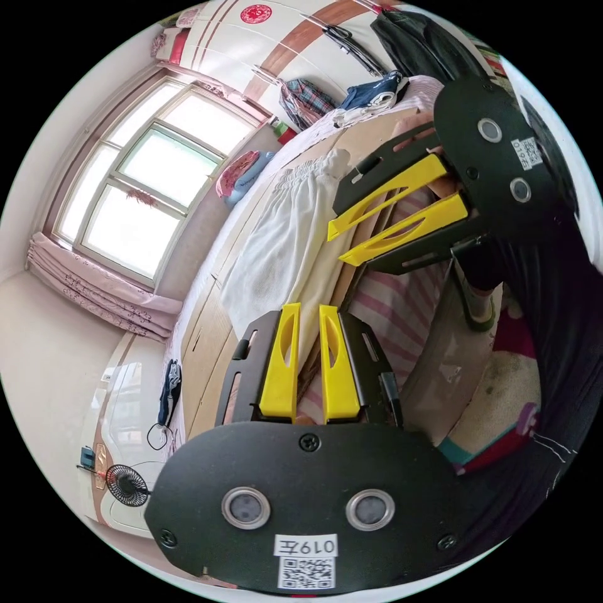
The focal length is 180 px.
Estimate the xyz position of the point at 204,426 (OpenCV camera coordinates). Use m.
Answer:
(-0.319, 0.388, 0.435)

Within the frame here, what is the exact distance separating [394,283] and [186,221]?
290.5 centimetres

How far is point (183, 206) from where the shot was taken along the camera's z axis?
84.25 inches

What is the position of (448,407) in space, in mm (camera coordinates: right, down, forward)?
(663, 469, 567)

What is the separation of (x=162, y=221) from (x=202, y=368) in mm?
2821

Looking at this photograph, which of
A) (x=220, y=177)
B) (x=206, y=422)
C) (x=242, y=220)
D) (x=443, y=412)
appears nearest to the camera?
(x=206, y=422)

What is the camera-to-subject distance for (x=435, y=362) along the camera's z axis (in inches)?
27.03

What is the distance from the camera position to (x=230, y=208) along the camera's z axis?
92.56 inches

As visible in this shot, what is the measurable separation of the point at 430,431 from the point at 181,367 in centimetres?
148.1

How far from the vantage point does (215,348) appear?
1.848ft

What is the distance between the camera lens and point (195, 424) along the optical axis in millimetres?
493

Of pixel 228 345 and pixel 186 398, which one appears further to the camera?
pixel 186 398

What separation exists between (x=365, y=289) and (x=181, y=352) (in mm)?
1329

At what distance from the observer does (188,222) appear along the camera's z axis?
2.121m

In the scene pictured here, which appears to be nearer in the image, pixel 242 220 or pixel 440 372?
pixel 440 372

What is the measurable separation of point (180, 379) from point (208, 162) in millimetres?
3210

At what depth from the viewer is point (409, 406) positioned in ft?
2.272

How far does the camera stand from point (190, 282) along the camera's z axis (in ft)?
7.682

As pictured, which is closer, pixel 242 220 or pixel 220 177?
pixel 242 220

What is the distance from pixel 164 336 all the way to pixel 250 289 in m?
2.695

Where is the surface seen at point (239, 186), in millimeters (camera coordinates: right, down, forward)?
(-803, -1482, 1832)

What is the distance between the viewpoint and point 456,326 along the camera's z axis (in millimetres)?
662

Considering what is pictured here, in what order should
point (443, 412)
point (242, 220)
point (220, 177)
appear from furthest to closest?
point (220, 177) → point (242, 220) → point (443, 412)
